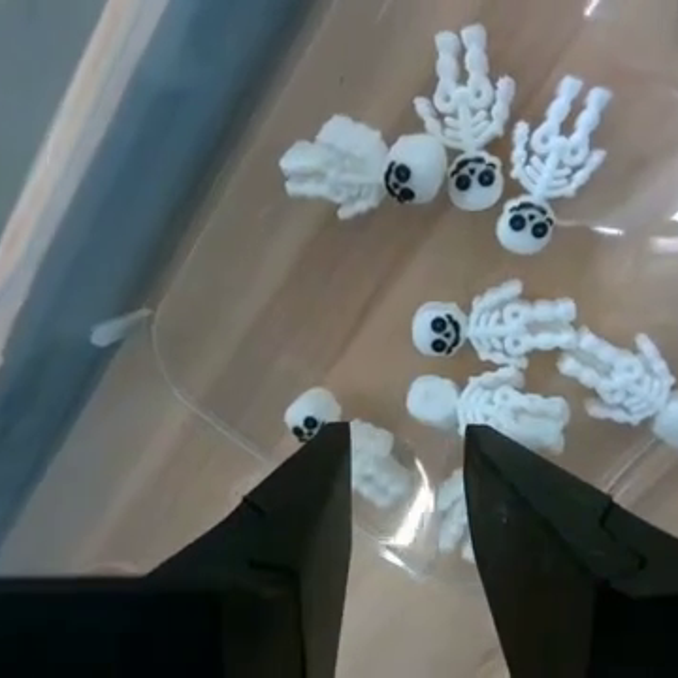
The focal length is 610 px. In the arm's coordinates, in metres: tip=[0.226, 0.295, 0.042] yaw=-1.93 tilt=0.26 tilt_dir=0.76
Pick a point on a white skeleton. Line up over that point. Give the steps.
White skeleton: at (631, 379)
Where the gripper would land: (432, 395)
Error right in the image ≈ 0.043 m
Error up in the image ≈ 0.005 m
Image right, in the arm's axes = (cos(yaw), sin(yaw)) = (cos(-1.93), sin(-1.93)) = (-0.352, -0.936)
Image up, in the arm's axes = (-sin(yaw), cos(yaw)) = (0.936, -0.352)
Move = error right × image right + error up × image up = 0.043 × (-0.352, -0.936) + 0.005 × (0.936, -0.352) = (-0.010, -0.042) m
New position = tip + move = (0.226, 0.295) + (-0.010, -0.042) = (0.216, 0.253) m
Length of the move = √((-0.010)² + (-0.042)²) = 0.043 m
Already lined up (within 0.02 m)? 0.043 ≥ 0.02, so no
